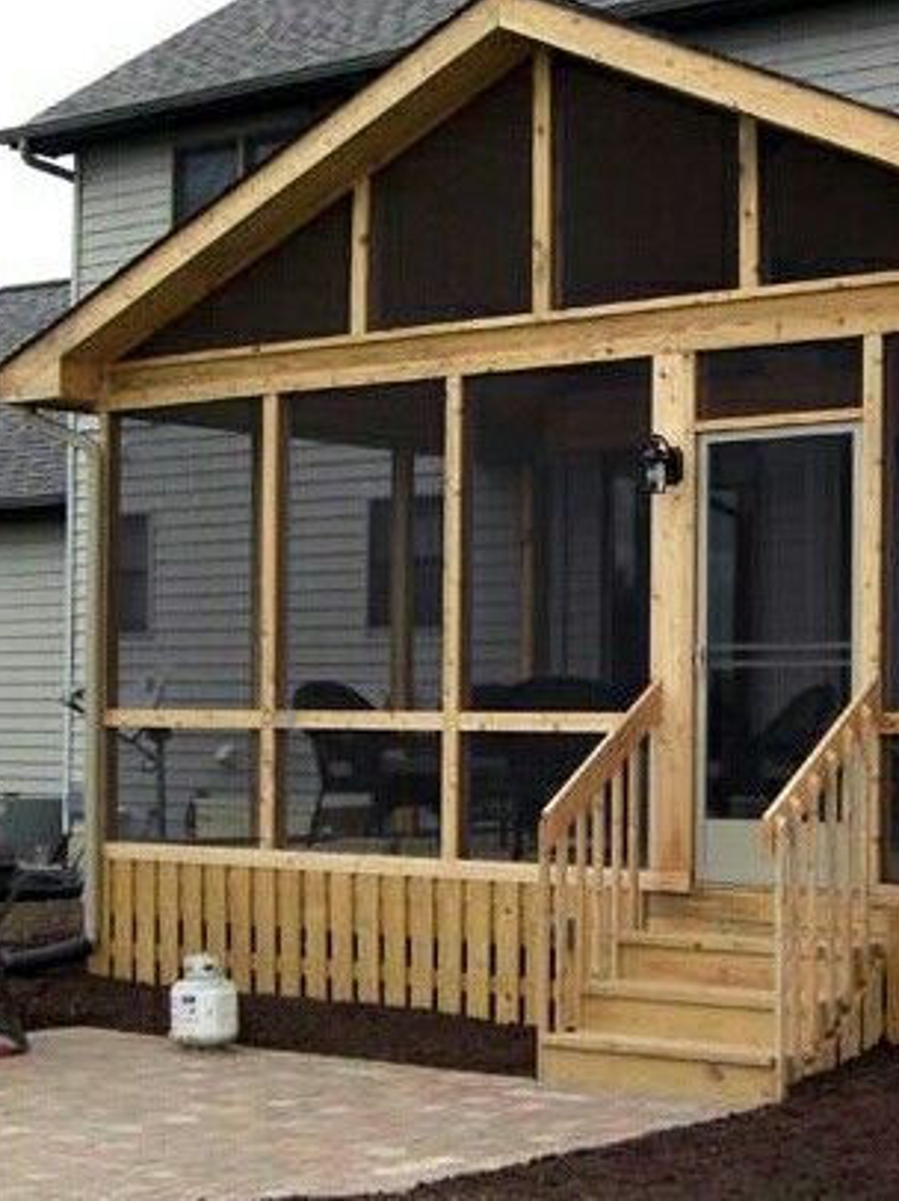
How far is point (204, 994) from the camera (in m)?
9.703
